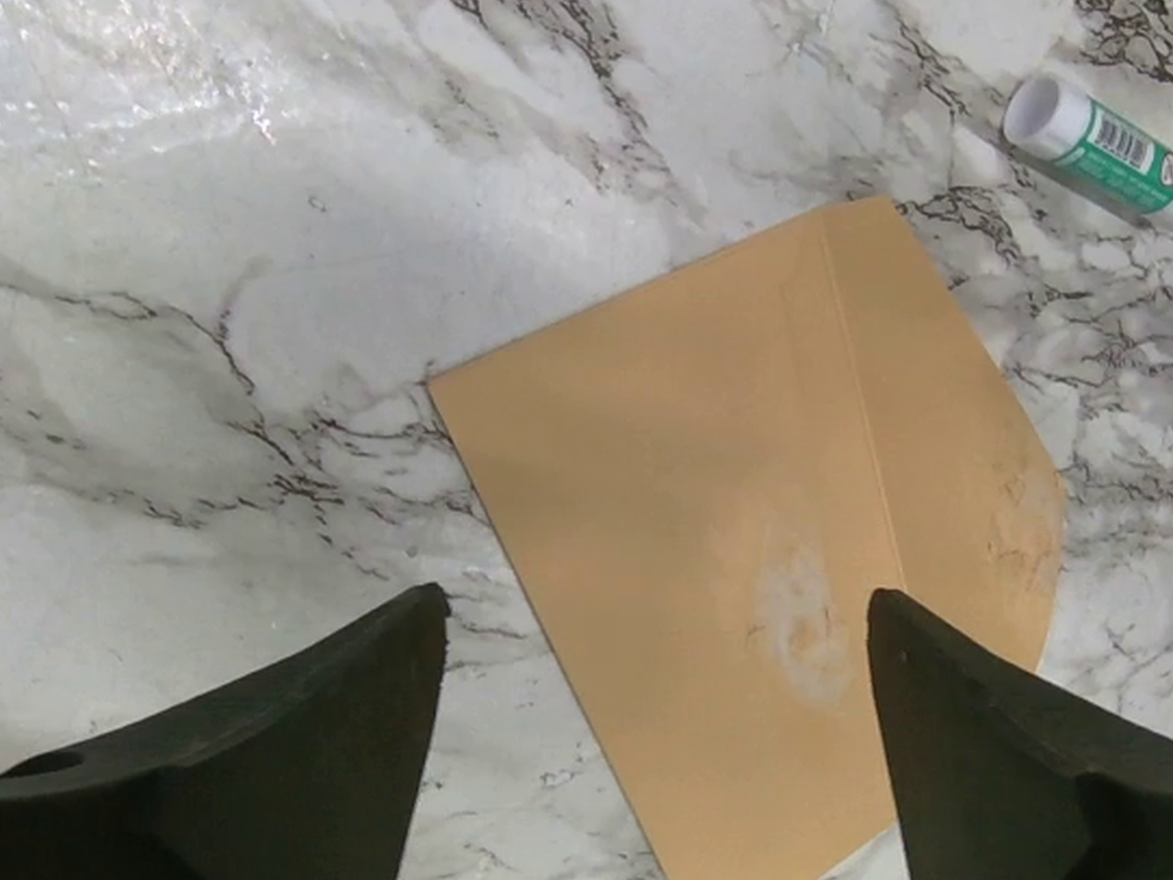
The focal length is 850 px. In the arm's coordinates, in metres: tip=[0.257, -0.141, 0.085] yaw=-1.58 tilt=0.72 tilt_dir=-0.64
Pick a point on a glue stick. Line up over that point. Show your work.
Glue stick: pixel (1057, 122)
Where the gripper would land: (532, 497)
Offset right in the image ≈ 0.145 m
Offset up in the image ≈ 0.091 m
Image right, in the arm's axes = (cos(yaw), sin(yaw)) = (cos(-1.58), sin(-1.58)) = (-0.009, -1.000)
Image up, in the arm's axes = (-sin(yaw), cos(yaw)) = (1.000, -0.009)
Move = offset right × image right + offset up × image up = 0.145 × (-0.009, -1.000) + 0.091 × (1.000, -0.009) = (0.090, -0.146) m
Goal = tip + move = (0.257, -0.141) + (0.090, -0.146) = (0.347, -0.287) m
Distance to move = √(0.090² + (-0.146)²) = 0.172 m
Lined up to begin with (within 0.02 m)? 0.172 ≥ 0.02, so no
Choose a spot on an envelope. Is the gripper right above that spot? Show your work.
Envelope: pixel (781, 434)
Where the gripper would land: (532, 497)
Offset right in the image ≈ 0.072 m
Offset up in the image ≈ 0.009 m
Image right, in the arm's axes = (cos(yaw), sin(yaw)) = (cos(-1.58), sin(-1.58)) = (-0.009, -1.000)
Image up, in the arm's axes = (-sin(yaw), cos(yaw)) = (1.000, -0.009)
Move = offset right × image right + offset up × image up = 0.072 × (-0.009, -1.000) + 0.009 × (1.000, -0.009) = (0.008, -0.072) m
Goal = tip + move = (0.257, -0.141) + (0.008, -0.072) = (0.265, -0.213) m
Distance to move = √(0.008² + (-0.072)²) = 0.072 m
Lined up (within 0.02 m)? 0.072 ≥ 0.02, so no
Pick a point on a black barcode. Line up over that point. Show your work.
Black barcode: pixel (1117, 141)
Where the gripper would land: (532, 497)
Offset right in the image ≈ 0.167 m
Offset up in the image ≈ 0.088 m
Image right, in the arm's axes = (cos(yaw), sin(yaw)) = (cos(-1.58), sin(-1.58)) = (-0.009, -1.000)
Image up, in the arm's axes = (-sin(yaw), cos(yaw)) = (1.000, -0.009)
Move = offset right × image right + offset up × image up = 0.167 × (-0.009, -1.000) + 0.088 × (1.000, -0.009) = (0.086, -0.168) m
Goal = tip + move = (0.257, -0.141) + (0.086, -0.168) = (0.343, -0.309) m
Distance to move = √(0.086² + (-0.168)²) = 0.189 m
Lined up to begin with (within 0.02 m)? 0.189 ≥ 0.02, so no
